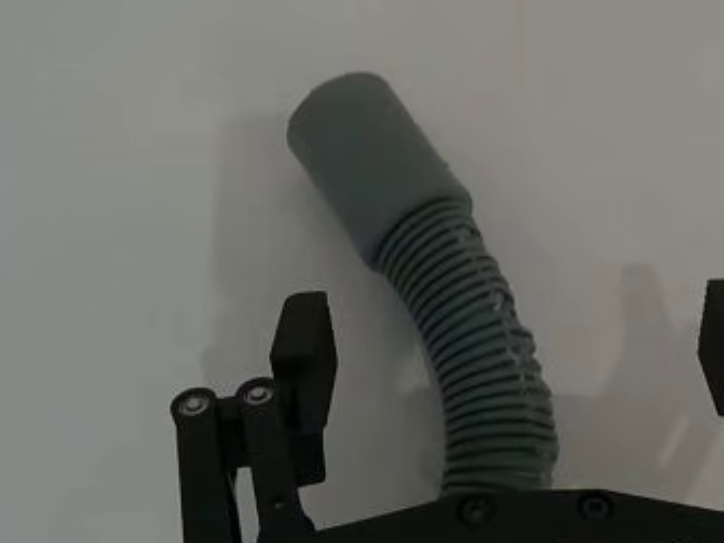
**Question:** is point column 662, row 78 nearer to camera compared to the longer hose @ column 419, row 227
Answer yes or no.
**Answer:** No.

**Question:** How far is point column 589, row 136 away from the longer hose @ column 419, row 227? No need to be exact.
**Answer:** Around 54 mm.

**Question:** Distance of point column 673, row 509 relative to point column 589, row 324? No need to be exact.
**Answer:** Around 69 mm.

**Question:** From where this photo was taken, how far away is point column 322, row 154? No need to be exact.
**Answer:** Around 178 mm.

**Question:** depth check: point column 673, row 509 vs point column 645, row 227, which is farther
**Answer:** Point column 645, row 227.

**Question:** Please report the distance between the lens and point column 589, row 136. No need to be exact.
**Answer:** Around 195 mm.

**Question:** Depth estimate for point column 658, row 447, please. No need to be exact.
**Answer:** Around 171 mm.

